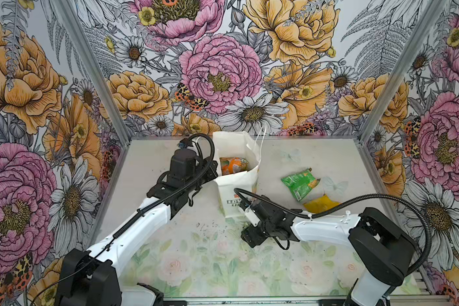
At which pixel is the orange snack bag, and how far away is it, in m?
(228, 165), 0.962 m
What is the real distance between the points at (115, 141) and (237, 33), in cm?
74.4
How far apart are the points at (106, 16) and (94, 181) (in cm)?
61.2
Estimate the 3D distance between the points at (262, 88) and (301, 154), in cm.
35.8
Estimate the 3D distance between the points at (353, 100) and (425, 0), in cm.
40.6
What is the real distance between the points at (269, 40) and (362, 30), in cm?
33.0
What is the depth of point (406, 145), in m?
0.979
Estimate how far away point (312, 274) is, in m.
0.836
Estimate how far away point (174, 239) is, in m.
0.909
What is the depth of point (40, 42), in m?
0.722
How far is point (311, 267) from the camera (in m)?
0.847
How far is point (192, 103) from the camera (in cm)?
112.8
